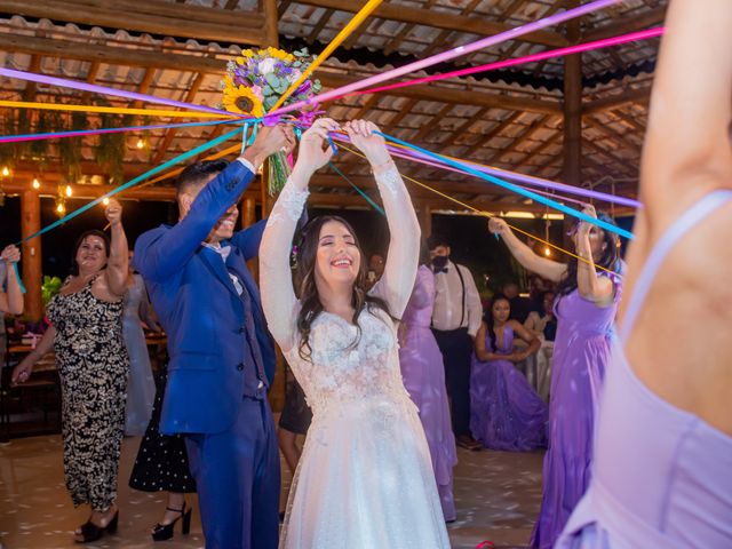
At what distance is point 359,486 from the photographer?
2225mm

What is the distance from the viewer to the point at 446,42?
11.1 metres

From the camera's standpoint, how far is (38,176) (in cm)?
1162

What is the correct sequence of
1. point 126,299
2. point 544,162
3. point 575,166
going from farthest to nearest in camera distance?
point 544,162 > point 575,166 > point 126,299

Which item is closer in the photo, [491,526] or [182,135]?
[491,526]

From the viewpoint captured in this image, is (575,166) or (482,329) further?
(575,166)

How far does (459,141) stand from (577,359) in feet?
33.0

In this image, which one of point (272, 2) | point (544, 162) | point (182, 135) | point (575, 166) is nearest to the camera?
point (272, 2)

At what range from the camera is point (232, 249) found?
2984 millimetres

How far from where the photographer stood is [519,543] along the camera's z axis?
4.12 metres

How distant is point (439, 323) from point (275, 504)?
4.07m

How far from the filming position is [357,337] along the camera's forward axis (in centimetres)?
238

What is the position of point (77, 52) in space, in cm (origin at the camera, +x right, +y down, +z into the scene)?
(-275, -212, 745)

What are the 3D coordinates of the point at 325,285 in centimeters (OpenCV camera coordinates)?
(-13, 3, 250)

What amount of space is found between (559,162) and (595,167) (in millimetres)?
725

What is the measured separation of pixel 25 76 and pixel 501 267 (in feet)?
48.3

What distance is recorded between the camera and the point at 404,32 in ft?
34.7

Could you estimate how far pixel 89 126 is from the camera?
32.1ft

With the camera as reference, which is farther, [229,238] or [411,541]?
[229,238]

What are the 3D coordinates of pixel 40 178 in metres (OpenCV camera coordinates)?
(-4.87, -1.43, 11.70)

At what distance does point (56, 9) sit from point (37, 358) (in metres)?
3.62

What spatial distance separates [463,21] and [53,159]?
237 inches

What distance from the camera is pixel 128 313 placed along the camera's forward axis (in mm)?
6664
